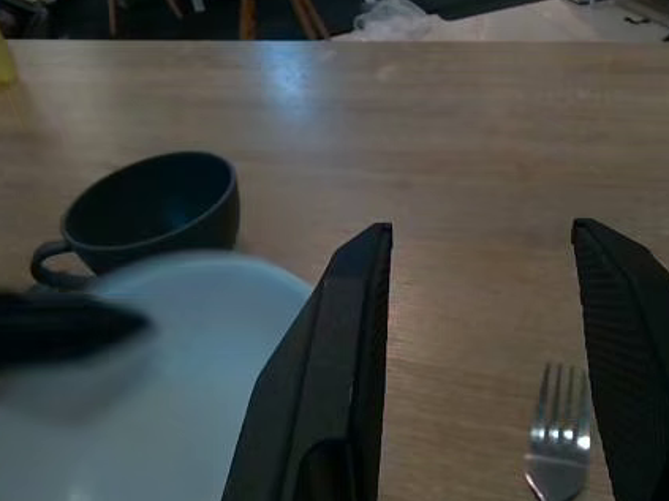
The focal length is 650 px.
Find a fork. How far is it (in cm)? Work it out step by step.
Location: (559, 435)
Opposite edges: (529, 450), (587, 459)
Size in pixels = sqrt((587 - 529)**2 + (459 - 450)**2) = 59 px
True size ~ 2.2 cm
Depth = focal length * true size / size in pixels = 650 * 2.2 / 59 = 24.2 cm
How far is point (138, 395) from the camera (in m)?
0.244
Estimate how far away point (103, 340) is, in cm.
24.5
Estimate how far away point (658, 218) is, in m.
0.363
